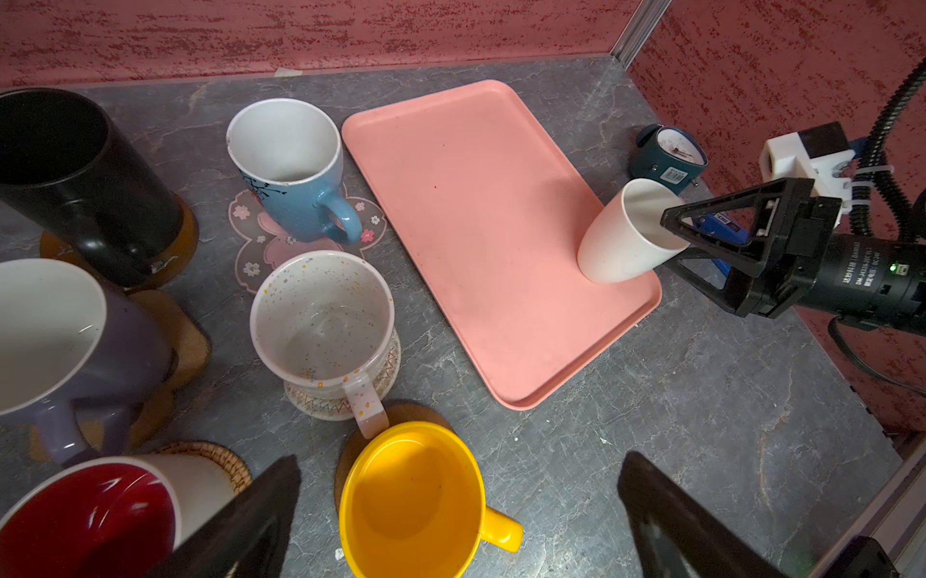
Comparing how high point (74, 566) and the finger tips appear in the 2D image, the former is lower.
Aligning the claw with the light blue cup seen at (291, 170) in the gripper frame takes 15.8 cm to the left and 4.1 cm up.
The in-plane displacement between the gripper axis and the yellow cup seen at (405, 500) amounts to 4.1 cm to the left and 17.3 cm down.
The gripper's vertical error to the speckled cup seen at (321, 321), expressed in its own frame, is 7.2 cm down.
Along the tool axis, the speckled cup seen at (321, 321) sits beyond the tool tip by 19.4 cm.
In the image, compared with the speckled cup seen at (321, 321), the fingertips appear lower.
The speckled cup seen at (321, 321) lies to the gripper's left.
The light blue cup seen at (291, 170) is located 31.2 cm from the end effector's fingertips.
